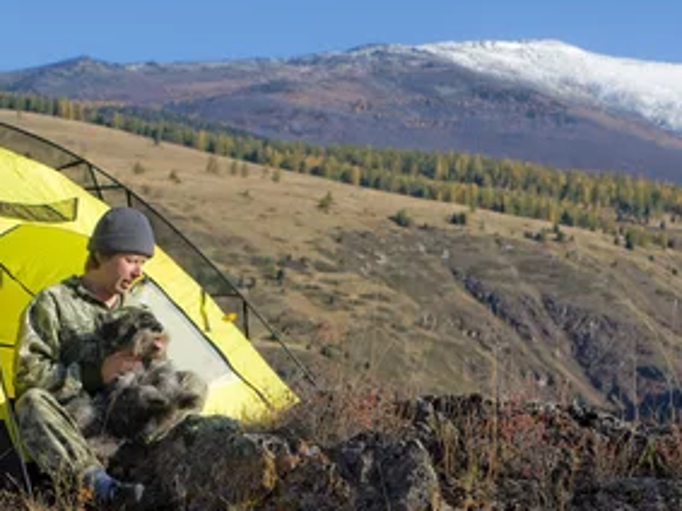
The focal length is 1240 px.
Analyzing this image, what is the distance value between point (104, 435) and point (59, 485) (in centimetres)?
66

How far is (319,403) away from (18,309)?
291 centimetres

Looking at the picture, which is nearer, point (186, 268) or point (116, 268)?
point (116, 268)

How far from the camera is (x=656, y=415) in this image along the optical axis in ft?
29.1

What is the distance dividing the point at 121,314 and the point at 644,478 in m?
3.52

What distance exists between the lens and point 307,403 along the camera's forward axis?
8.83 m

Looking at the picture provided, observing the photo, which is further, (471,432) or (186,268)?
(186,268)

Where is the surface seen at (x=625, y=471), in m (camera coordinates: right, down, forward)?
(1.70, 1.30, 7.68)

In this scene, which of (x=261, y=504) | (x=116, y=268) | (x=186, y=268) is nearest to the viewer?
(x=261, y=504)

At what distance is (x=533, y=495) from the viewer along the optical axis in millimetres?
7304

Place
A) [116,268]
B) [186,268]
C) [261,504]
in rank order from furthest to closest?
[186,268]
[116,268]
[261,504]

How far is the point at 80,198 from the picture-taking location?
11871 mm

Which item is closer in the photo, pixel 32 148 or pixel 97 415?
pixel 97 415

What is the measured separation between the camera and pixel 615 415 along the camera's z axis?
8814 millimetres

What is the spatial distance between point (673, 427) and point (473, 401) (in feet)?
4.30

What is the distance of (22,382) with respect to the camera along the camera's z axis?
8.24m

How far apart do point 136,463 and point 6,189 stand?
3892mm

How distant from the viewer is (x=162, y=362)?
8.41 m

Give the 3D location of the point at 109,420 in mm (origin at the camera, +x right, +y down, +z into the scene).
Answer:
(-1553, 1109, 8268)

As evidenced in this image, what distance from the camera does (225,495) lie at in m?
7.37

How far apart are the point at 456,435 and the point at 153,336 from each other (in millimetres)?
2118

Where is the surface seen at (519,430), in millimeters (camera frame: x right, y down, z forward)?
(1104, 1088, 7891)

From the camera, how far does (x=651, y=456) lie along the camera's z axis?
308 inches
